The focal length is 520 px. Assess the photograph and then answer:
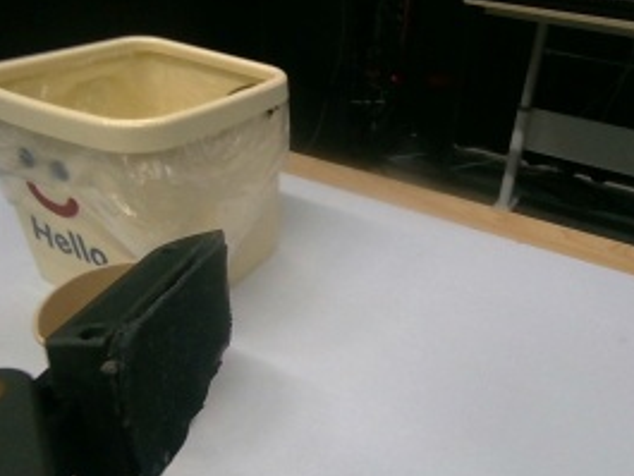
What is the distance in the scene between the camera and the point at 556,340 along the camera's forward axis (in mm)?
358

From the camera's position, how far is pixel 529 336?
0.363m

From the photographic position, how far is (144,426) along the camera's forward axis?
7.2 centimetres

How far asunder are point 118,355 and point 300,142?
2.083 metres

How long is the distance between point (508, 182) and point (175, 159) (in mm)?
1738

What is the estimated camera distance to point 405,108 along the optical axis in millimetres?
2222

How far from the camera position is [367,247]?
46.1cm

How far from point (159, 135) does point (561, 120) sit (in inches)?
70.64

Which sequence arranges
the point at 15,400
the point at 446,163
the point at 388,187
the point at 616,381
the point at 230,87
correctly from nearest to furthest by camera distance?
the point at 15,400
the point at 616,381
the point at 230,87
the point at 388,187
the point at 446,163

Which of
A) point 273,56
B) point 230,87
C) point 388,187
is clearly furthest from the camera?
point 273,56

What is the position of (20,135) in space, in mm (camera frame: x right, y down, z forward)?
(-174, -61, 333)

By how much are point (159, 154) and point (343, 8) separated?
1.689 m

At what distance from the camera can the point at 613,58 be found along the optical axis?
5.629 ft

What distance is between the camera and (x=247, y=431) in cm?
29.7

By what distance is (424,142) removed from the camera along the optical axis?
2252mm

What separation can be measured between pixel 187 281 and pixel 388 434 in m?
0.243

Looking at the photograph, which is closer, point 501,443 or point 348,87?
point 501,443

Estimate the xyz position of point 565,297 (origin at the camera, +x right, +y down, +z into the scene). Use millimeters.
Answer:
(203, 49, 402)

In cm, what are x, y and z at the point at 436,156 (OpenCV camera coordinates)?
(53.2, -36.1, 226.0)

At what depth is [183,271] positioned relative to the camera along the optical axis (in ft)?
0.274

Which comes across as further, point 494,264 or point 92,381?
point 494,264

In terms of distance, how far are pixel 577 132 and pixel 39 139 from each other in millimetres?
1832
